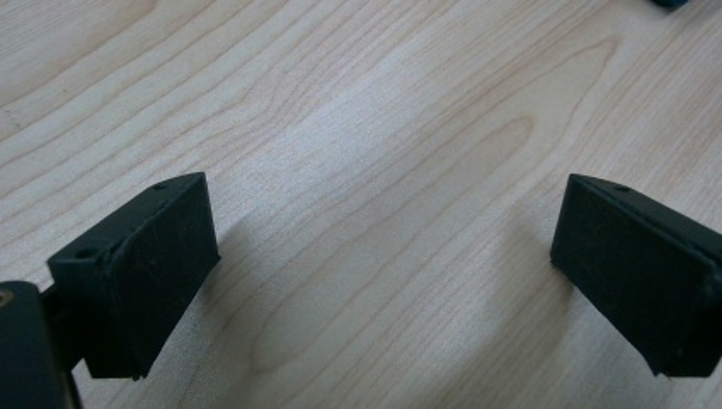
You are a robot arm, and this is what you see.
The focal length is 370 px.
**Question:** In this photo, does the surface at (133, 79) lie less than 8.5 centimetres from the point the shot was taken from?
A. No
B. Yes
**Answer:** A

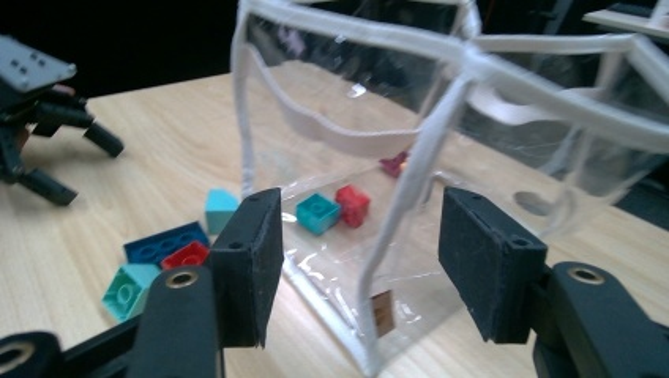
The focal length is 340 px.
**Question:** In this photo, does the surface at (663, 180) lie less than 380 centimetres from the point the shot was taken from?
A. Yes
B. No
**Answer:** A

